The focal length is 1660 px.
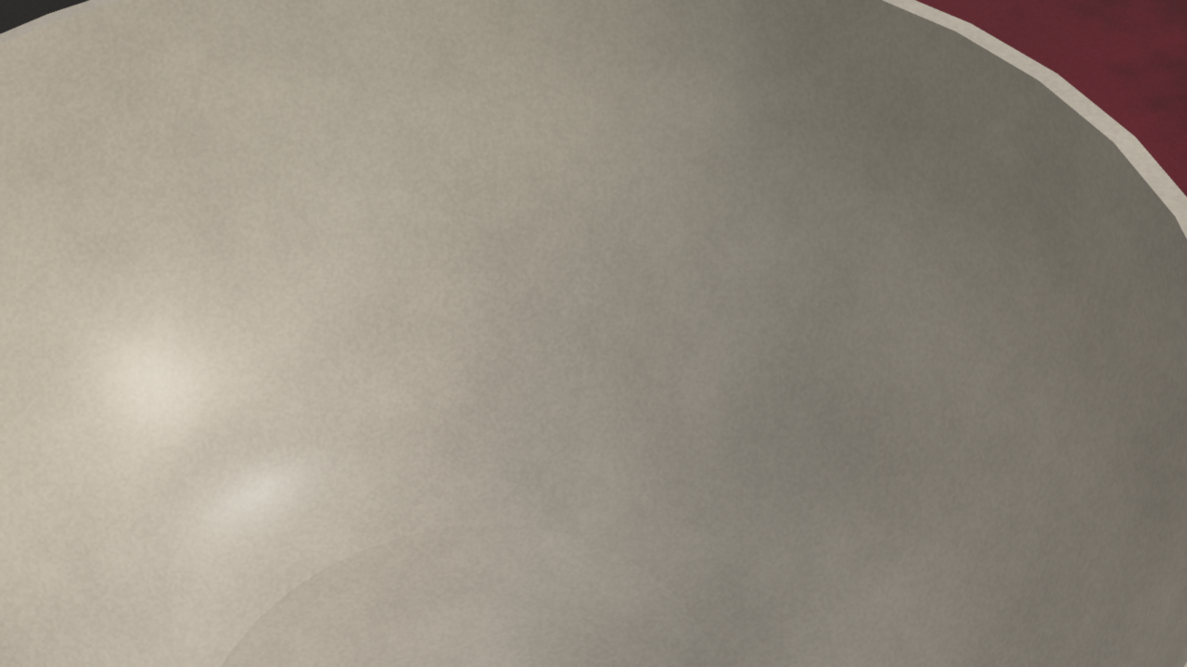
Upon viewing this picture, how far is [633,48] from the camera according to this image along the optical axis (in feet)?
0.854

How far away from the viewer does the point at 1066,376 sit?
0.214m

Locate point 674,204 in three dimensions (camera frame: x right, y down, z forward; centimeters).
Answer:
(1.3, -2.1, 26.6)

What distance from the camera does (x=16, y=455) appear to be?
24.7 centimetres

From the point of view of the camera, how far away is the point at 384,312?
274mm

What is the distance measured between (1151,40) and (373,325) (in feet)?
0.645

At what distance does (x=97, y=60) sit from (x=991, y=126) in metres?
0.132

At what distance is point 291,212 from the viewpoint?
10.65 inches

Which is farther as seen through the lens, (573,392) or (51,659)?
(573,392)

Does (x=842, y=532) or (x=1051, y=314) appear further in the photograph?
(x=842, y=532)

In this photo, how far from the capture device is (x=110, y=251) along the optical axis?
0.259 metres

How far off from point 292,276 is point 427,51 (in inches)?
1.69

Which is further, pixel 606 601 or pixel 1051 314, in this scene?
pixel 606 601

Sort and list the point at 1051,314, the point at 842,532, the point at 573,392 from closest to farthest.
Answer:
the point at 1051,314 < the point at 842,532 < the point at 573,392

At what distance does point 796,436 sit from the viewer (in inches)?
9.99

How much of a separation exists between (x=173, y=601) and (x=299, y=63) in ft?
0.284

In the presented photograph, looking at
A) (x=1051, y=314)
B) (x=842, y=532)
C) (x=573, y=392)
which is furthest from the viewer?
(x=573, y=392)

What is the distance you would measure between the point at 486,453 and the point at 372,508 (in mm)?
21

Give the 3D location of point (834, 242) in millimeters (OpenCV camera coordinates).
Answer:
(37, -14, 251)

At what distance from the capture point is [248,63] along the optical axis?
262 millimetres

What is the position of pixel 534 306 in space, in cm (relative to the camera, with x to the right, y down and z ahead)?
(-1.0, -0.5, 27.4)

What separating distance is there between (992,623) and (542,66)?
0.370ft

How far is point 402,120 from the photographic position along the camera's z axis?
27.0cm
